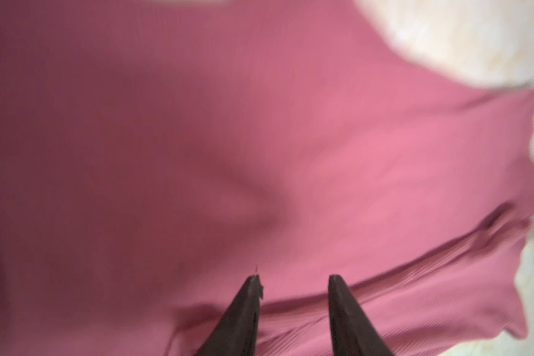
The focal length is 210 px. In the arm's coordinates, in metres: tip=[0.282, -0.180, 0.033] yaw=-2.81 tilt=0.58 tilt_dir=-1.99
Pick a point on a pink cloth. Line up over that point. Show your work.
Pink cloth: at (217, 140)
Going straight down, the gripper lands at: (271, 261)
Error right in the picture ~ -0.028 m
Error up in the picture ~ 0.066 m
Picture right, in the arm's axes = (cos(yaw), sin(yaw)) = (cos(-2.81), sin(-2.81)) = (-0.946, -0.326)
Picture up, in the arm's axes = (-sin(yaw), cos(yaw)) = (0.326, -0.946)
Move = error right * picture right + error up * picture up = -0.028 * (-0.946, -0.326) + 0.066 * (0.326, -0.946) = (0.048, -0.053) m
Goal = tip + move = (0.282, -0.180) + (0.048, -0.053) = (0.330, -0.233) m
Length of the move = sqrt(0.048**2 + (-0.053)**2) = 0.072 m
Already lined up (within 0.02 m)? 0.072 >= 0.02, so no
